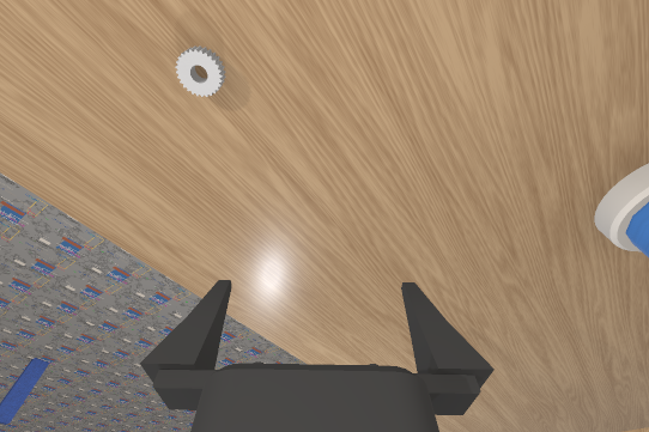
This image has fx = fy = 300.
Question: Okay so which is closer to the fingers, point <570, 84> or the gear at <192, 74>?
Answer: It would be the gear at <192, 74>.

Question: How far is point <556, 257> laterally from where the fingertips are?
Answer: It's 0.231 m to the right.

Question: Where does point <498, 65> sit, left or right, with respect to the gripper?
Answer: right

Question: Still short of point <498, 65> after the jaws advance 0.3 m straight ahead?
Answer: No.

